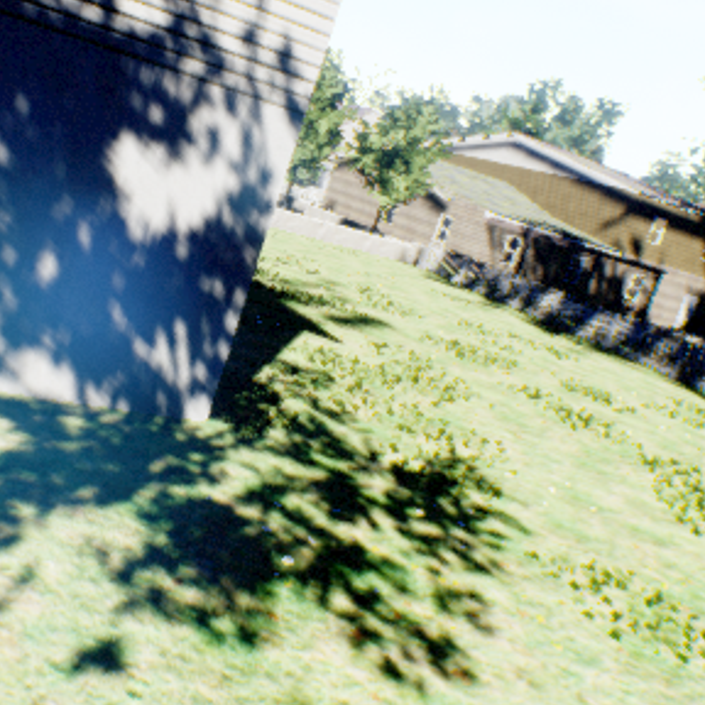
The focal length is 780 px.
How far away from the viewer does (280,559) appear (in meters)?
6.60

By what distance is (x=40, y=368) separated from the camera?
7495 millimetres

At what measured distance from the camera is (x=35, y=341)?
7365 millimetres

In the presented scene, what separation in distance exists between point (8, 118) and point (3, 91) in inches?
9.8

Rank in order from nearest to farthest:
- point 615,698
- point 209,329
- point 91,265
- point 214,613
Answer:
1. point 214,613
2. point 615,698
3. point 91,265
4. point 209,329

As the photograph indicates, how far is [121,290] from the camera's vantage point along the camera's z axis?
301 inches

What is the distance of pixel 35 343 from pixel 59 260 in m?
0.88

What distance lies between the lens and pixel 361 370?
44.7 ft

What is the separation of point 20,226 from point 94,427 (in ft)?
6.81

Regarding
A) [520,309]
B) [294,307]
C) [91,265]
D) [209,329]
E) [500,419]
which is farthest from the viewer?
[520,309]

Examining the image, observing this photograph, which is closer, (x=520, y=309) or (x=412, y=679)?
(x=412, y=679)

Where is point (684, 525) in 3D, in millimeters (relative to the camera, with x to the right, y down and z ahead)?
(4120, 2089, 11939)

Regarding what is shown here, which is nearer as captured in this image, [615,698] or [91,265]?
[615,698]

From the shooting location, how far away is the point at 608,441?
1526cm

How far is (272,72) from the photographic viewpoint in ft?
25.1

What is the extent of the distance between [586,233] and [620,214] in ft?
7.79

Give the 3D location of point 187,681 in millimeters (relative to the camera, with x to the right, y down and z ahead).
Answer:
(-1000, 1866, 4804)

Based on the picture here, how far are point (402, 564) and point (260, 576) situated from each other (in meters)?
1.62

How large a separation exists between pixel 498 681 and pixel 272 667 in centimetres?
179

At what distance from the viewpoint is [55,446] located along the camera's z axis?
6778 mm

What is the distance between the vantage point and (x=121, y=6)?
6.60 meters

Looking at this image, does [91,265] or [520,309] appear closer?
[91,265]

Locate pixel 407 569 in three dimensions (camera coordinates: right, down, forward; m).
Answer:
(0.38, 1.78, 7.36)
